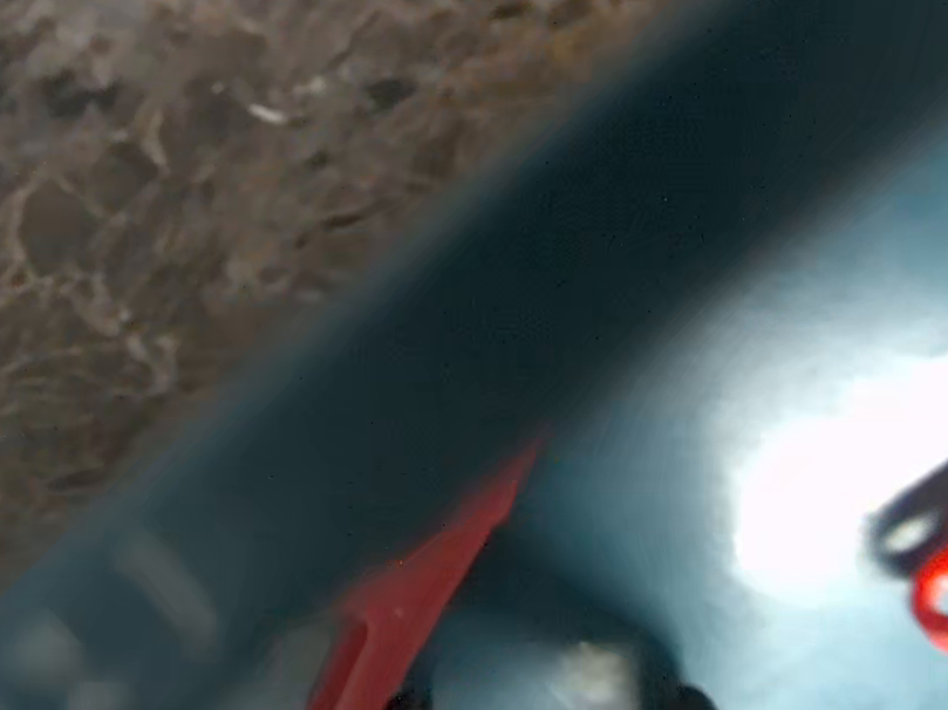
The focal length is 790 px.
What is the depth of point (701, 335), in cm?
8.7
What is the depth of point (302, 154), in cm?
8.4
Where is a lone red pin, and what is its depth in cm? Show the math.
Location: (389, 630)
Edges: (346, 596), (425, 645)
Apparent size = √((425 - 346)² + (645 - 596)²) = 93 px
True size ≈ 1.1 cm
Distance from the camera = focal length × true size / apparent size = 790 × 1.1 / 93 = 9.3 cm
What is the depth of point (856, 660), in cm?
9.5
